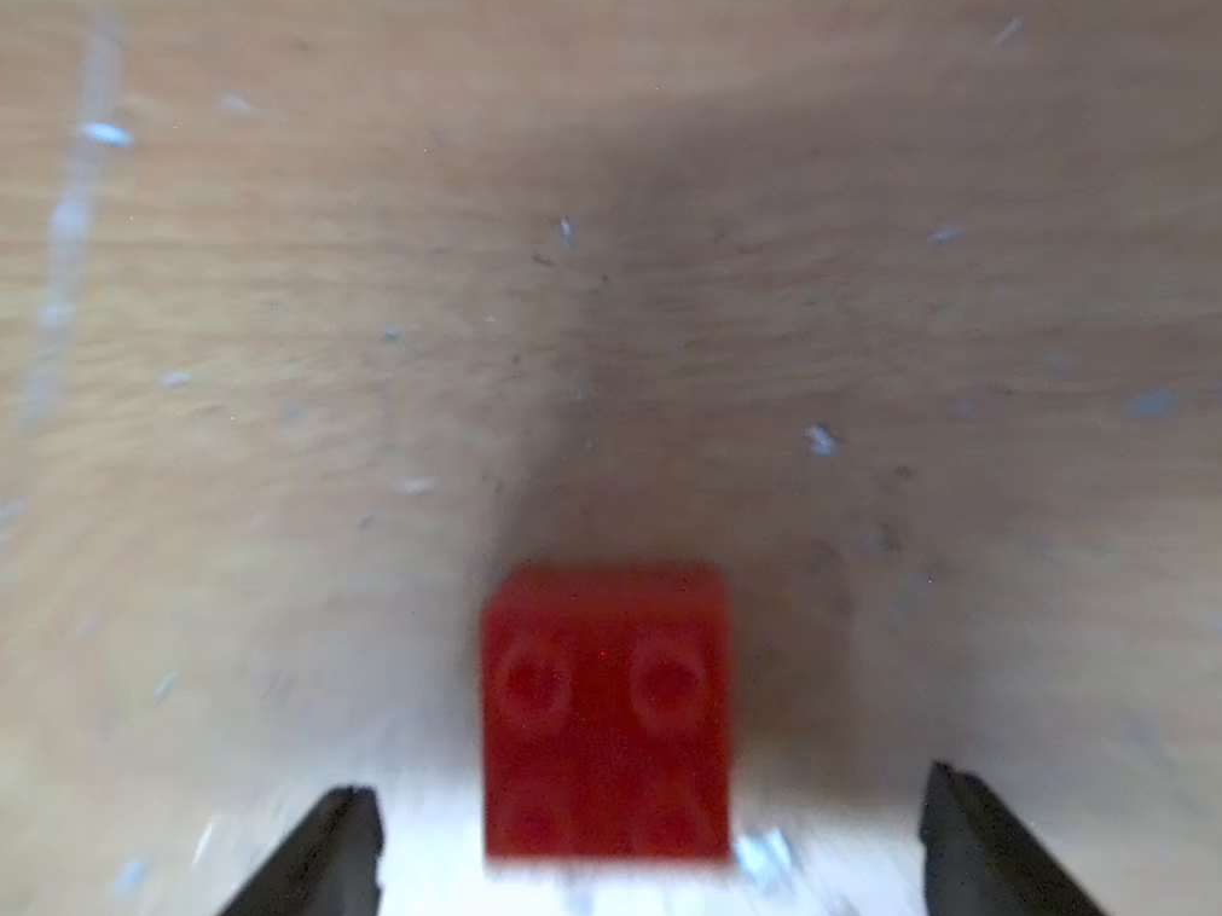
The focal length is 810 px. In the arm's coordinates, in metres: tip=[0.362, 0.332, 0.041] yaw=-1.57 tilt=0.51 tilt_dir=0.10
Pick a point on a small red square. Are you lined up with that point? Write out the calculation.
Small red square: pixel (607, 711)
Where the gripper would land: (638, 812)
Error right in the image ≈ -0.004 m
Error up in the image ≈ 0.011 m
Image right, in the arm's axes = (cos(yaw), sin(yaw)) = (cos(-1.57), sin(-1.57)) = (0.001, -1.000)
Image up, in the arm's axes = (-sin(yaw), cos(yaw)) = (1.000, 0.001)
Move = error right × image right + error up × image up = -0.004 × (0.001, -1.000) + 0.011 × (1.000, 0.001) = (0.011, 0.004) m
New position = tip + move = (0.362, 0.332) + (0.011, 0.004) = (0.373, 0.336) m
Distance to move = √(0.011² + 0.004²) = 0.012 m
Lined up (within 0.02 m)? 0.012 < 0.02, so yes
